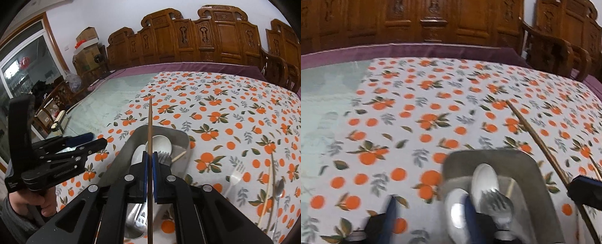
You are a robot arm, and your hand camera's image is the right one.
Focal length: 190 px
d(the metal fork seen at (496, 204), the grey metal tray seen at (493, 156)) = 0.06 meters
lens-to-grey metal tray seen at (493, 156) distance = 0.23 meters
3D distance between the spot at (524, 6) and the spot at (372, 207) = 1.46 meters
